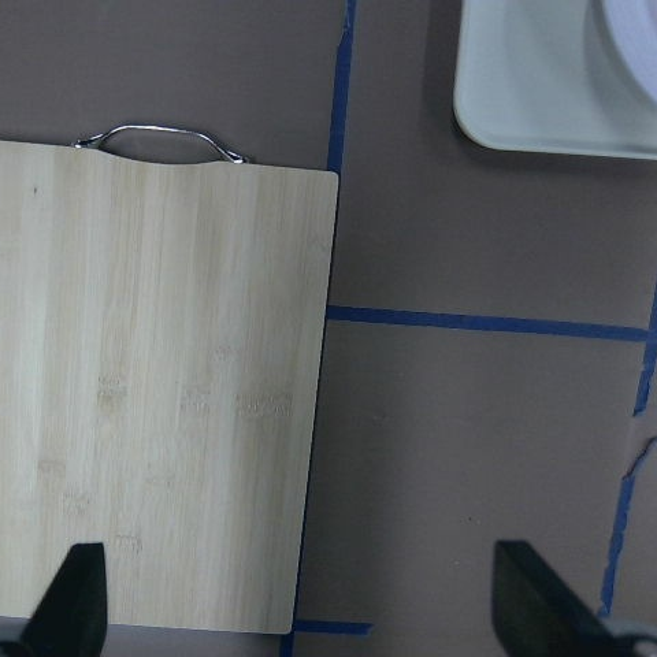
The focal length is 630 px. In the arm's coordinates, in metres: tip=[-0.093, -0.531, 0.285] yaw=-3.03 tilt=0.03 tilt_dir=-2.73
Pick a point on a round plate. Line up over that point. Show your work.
Round plate: at (643, 26)
Going straight down, the gripper lands at: (252, 371)
Offset right in the image ≈ 0.265 m
Offset up in the image ≈ 0.224 m
Image right, in the arm's axes = (cos(yaw), sin(yaw)) = (cos(-3.03), sin(-3.03)) = (-0.994, -0.111)
Image up, in the arm's axes = (-sin(yaw), cos(yaw)) = (0.111, -0.994)
Move = offset right × image right + offset up × image up = 0.265 × (-0.994, -0.111) + 0.224 × (0.111, -0.994) = (-0.239, -0.252) m
Target = tip + move = (-0.093, -0.531) + (-0.239, -0.252) = (-0.332, -0.783) m
Length of the move = √((-0.239)² + (-0.252)²) = 0.347 m
Lined up to begin with (within 0.02 m)? 0.347 ≥ 0.02, so no
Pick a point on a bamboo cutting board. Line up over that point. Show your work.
Bamboo cutting board: at (148, 297)
Going straight down, the gripper lands at: (252, 371)
Offset right in the image ≈ -0.069 m
Offset up in the image ≈ 0.054 m
Image right, in the arm's axes = (cos(yaw), sin(yaw)) = (cos(-3.03), sin(-3.03)) = (-0.994, -0.111)
Image up, in the arm's axes = (-sin(yaw), cos(yaw)) = (0.111, -0.994)
Move = offset right × image right + offset up × image up = -0.069 × (-0.994, -0.111) + 0.054 × (0.111, -0.994) = (0.075, -0.046) m
Target = tip + move = (-0.093, -0.531) + (0.075, -0.046) = (-0.018, -0.577) m
Length of the move = √(0.075² + (-0.046)²) = 0.088 m
Lined up to begin with (within 0.02 m)? 0.088 ≥ 0.02, so no
